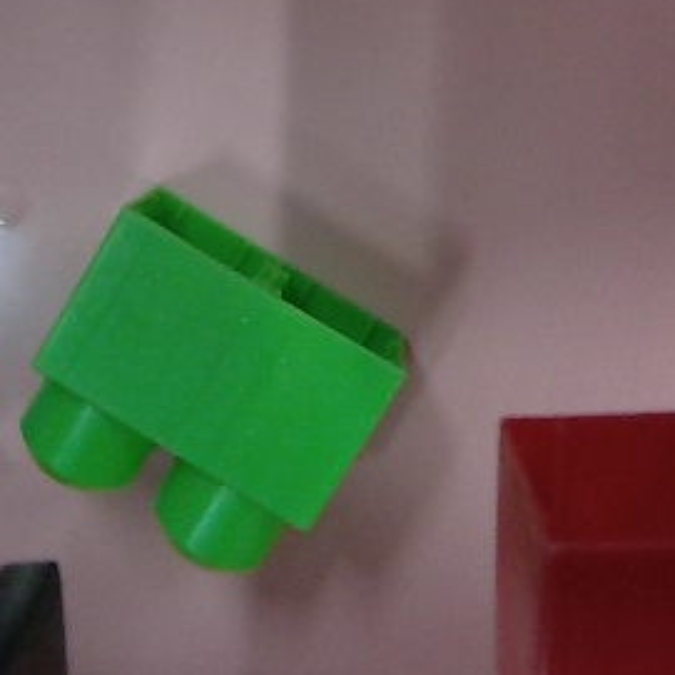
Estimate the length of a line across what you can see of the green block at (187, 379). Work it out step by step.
Actual span ≈ 6.3 cm
Opposite edges: (66, 306), (344, 473)
Apparent span = √((344 - 66)² + (473 - 306)²) = 324 px
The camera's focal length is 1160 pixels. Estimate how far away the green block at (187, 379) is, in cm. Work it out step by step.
Distance from the camera = focal length × actual span / apparent span = 1160 × 6.3 / 324 = 22.6 cm
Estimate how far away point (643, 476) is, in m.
0.138
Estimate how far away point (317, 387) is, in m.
0.224
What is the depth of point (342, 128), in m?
0.252
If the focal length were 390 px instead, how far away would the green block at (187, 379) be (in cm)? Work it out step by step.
Distance from the camera = focal length × actual span / apparent span = 390 × 6.3 / 324 = 7.6 cm
